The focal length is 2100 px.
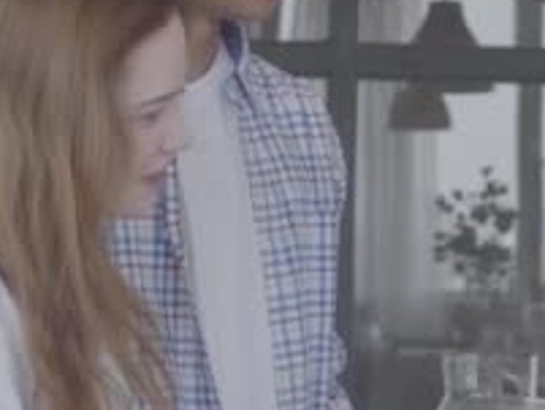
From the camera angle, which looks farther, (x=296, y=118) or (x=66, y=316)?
(x=296, y=118)

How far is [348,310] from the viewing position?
4.72m

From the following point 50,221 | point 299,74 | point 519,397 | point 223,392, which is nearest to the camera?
point 50,221

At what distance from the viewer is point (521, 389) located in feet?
11.3

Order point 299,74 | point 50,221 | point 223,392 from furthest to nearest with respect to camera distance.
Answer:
point 299,74 → point 223,392 → point 50,221

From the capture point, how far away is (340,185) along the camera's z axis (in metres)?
2.46

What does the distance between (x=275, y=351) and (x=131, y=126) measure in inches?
31.9

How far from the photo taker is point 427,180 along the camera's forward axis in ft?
16.1

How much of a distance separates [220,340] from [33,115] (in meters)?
0.85

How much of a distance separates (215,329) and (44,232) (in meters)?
0.85

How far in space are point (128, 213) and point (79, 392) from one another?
157 millimetres

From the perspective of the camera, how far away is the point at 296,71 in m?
4.66

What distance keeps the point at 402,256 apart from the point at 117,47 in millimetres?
3383

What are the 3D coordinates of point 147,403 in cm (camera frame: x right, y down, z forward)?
(-9, 15, 160)

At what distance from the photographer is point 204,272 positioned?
7.63 ft

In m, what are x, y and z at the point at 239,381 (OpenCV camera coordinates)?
(-0.04, 0.19, 2.31)

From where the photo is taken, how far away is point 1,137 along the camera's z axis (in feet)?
4.83

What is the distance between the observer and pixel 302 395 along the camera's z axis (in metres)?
2.33

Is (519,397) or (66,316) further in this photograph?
(519,397)

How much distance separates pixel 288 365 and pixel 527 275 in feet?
8.45

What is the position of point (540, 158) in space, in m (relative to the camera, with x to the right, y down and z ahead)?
(0.62, -0.11, 4.81)

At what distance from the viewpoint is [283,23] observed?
4692mm
